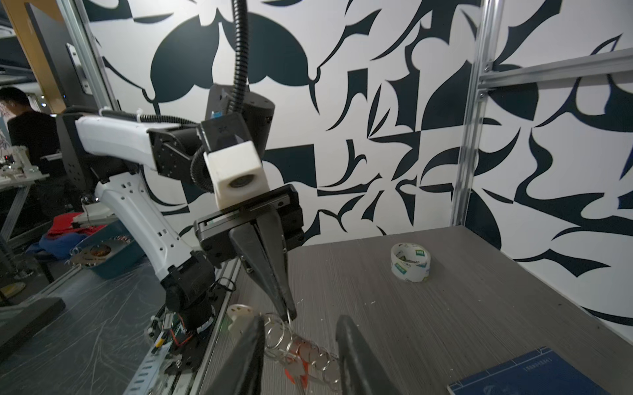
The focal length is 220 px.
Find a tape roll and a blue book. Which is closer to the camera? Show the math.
Tape roll: pixel (414, 272), depth ≈ 51.2 cm
Blue book: pixel (539, 373), depth ≈ 32.6 cm
Compare the depths: 32.6 < 51.2
Closer to the camera: blue book
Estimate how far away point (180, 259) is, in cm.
41.9
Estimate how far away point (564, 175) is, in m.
0.457
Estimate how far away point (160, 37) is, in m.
0.573
